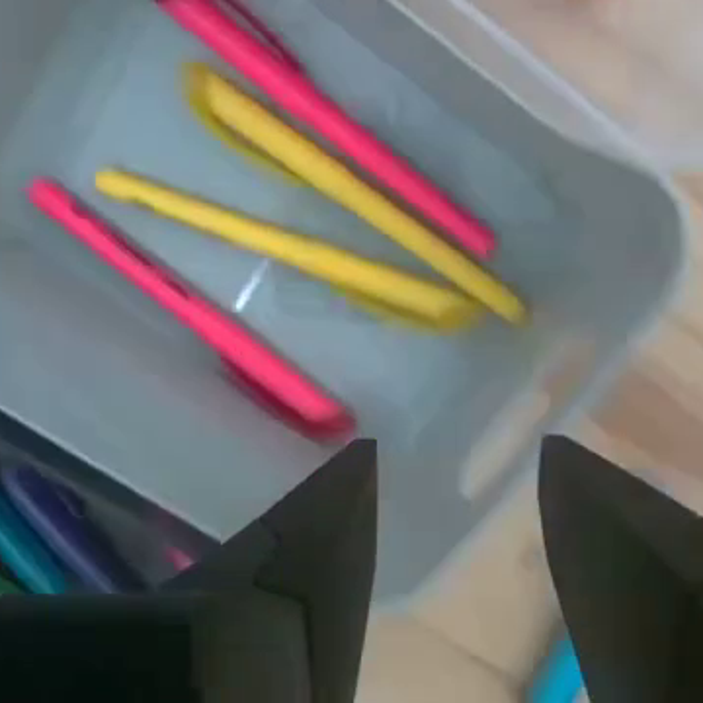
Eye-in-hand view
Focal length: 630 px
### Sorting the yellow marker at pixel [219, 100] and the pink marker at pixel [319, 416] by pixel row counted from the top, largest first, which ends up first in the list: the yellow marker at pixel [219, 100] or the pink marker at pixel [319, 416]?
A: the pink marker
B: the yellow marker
A

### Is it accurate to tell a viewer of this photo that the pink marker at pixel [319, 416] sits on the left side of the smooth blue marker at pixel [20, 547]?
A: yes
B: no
B

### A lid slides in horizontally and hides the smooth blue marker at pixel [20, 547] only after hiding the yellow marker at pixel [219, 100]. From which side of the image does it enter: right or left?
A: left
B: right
B

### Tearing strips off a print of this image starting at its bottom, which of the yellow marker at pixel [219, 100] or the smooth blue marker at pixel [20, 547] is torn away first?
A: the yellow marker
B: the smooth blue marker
B

